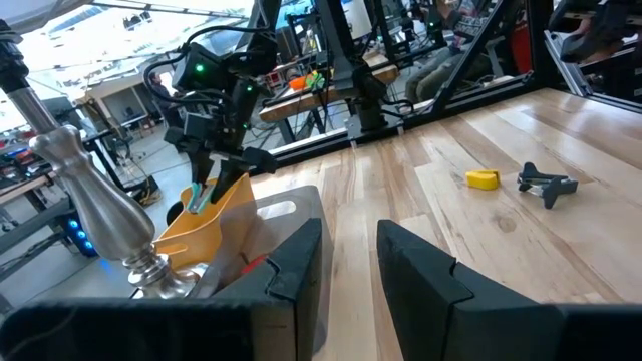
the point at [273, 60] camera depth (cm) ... 54
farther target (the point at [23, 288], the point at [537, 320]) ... point at [23, 288]
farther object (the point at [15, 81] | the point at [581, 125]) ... point at [581, 125]
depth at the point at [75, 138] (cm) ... 31
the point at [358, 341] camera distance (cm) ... 28
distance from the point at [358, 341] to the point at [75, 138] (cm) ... 32
